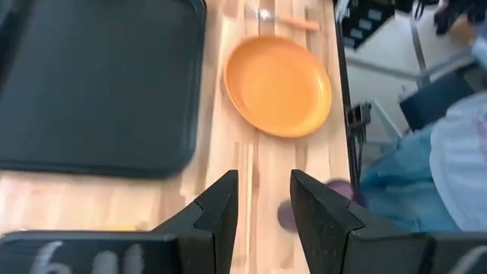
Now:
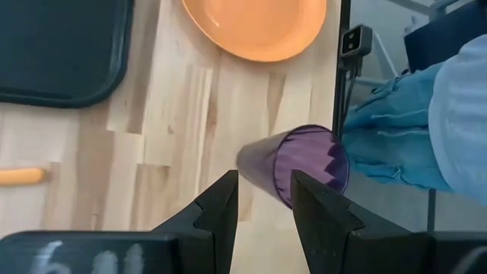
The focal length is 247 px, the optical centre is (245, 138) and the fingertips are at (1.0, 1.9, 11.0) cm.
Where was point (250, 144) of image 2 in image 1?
[286, 201]
